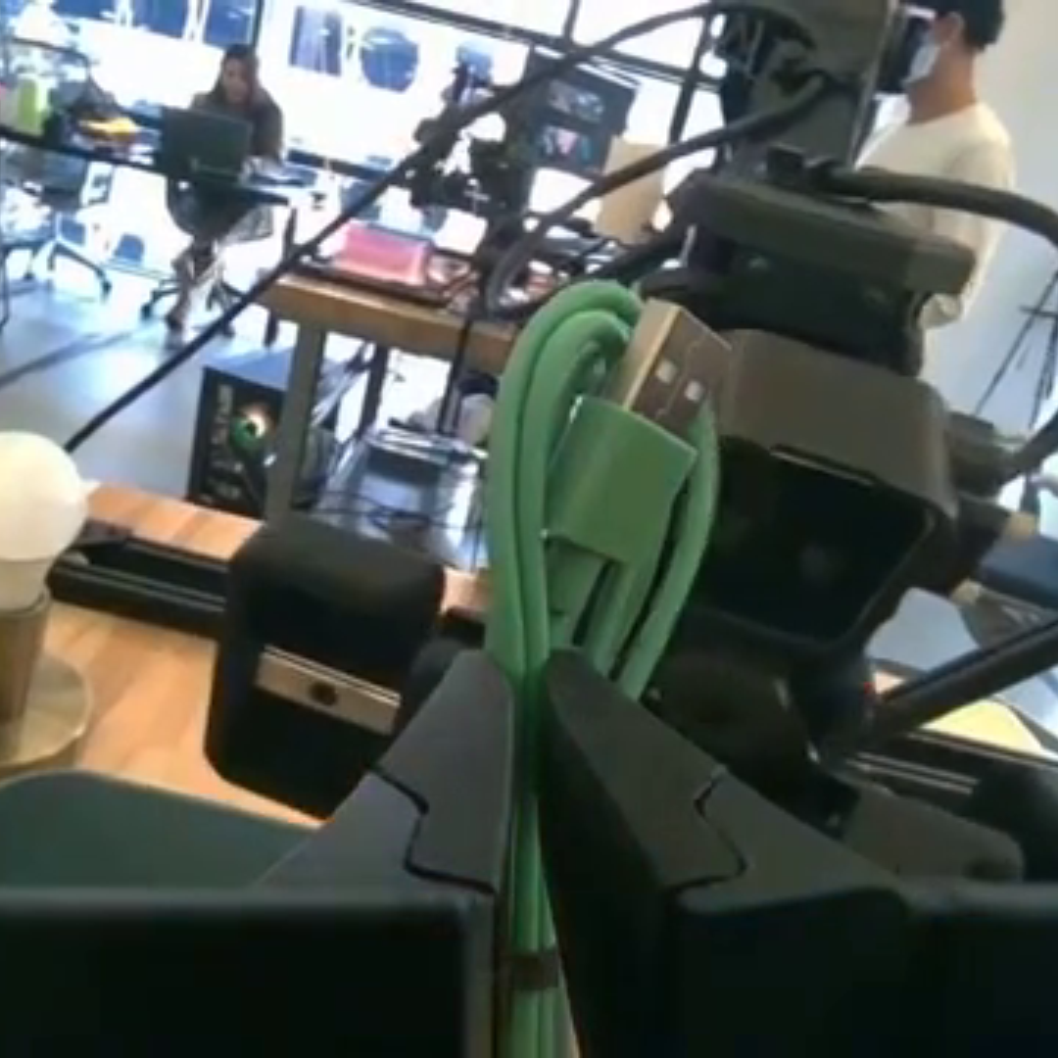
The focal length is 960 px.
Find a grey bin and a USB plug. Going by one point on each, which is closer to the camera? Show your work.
Grey bin: at (66, 827), depth ≈ 33.6 cm
USB plug: at (674, 365), depth ≈ 11.8 cm
Compare the depths: 11.8 < 33.6
Closer to the camera: USB plug
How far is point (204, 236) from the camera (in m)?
3.619
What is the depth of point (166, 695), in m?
0.533
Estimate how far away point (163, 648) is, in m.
0.576
